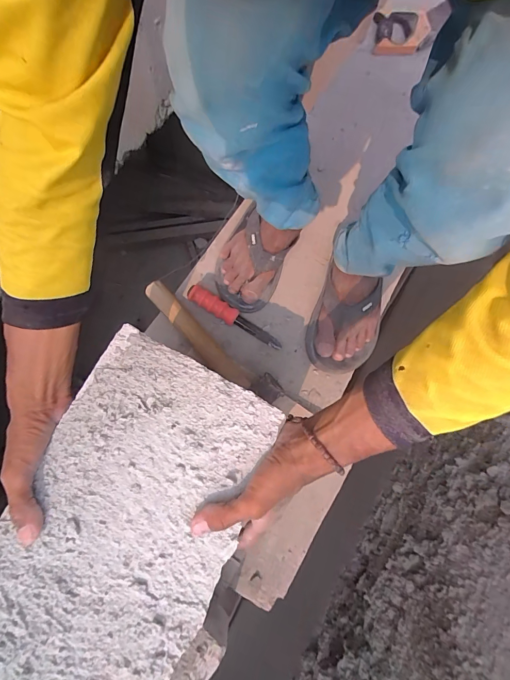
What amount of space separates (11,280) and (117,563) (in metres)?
0.264

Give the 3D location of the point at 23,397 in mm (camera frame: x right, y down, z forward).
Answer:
(-218, 53, 327)

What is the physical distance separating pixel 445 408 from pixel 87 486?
31.4cm

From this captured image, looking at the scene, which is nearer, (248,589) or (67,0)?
(67,0)

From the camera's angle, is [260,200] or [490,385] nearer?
[490,385]

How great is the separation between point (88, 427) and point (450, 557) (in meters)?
0.475

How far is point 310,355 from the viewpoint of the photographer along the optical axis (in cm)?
60.1

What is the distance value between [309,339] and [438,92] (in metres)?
0.419

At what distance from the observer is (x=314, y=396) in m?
0.605

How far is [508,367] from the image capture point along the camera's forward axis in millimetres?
236

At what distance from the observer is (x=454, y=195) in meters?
0.230

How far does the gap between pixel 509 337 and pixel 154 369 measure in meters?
0.297

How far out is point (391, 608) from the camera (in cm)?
54.6

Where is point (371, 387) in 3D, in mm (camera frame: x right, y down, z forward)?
(95, 38, 304)

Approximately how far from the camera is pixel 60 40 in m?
0.190

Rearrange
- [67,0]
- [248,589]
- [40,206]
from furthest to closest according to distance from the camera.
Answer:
[248,589]
[40,206]
[67,0]

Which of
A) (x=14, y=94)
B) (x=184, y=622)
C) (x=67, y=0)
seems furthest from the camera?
(x=184, y=622)

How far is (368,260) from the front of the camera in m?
0.422

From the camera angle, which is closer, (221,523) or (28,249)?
(28,249)

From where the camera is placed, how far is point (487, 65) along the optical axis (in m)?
0.196

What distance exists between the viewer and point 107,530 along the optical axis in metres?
0.329

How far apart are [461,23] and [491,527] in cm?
52.5

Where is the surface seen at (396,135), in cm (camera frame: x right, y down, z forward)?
(29.7, -43.4, 74.7)
